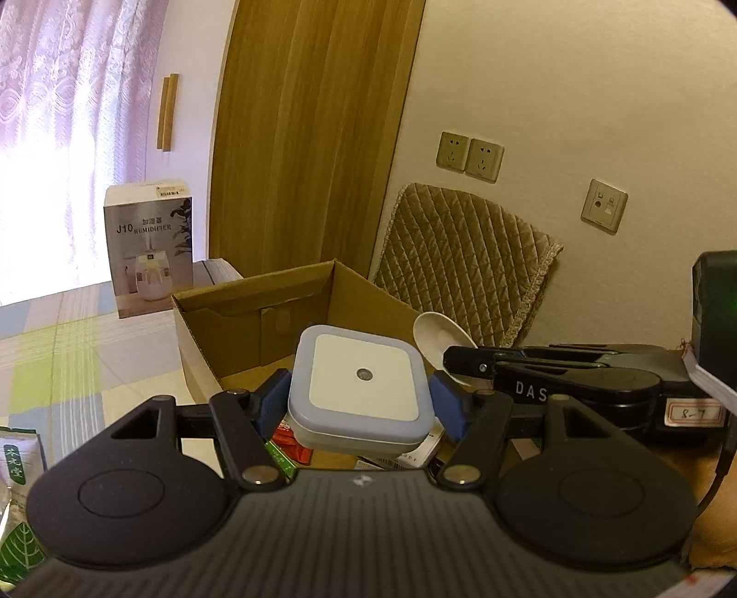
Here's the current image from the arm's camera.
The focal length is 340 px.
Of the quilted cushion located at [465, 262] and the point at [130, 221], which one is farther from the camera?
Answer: the quilted cushion located at [465, 262]
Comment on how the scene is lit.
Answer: Bright light from the window washes out the curtain, while the rest of the room is dimmer.
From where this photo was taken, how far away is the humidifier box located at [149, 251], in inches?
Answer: 16.4 inches
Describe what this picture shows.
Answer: A black gripper holds a rounded-square white and grey object in front of an open box, with a table, a curtained window and a quilted chair back behind.
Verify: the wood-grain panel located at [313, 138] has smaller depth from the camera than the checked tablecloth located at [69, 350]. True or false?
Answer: false
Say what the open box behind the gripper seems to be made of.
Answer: Brown cardboard
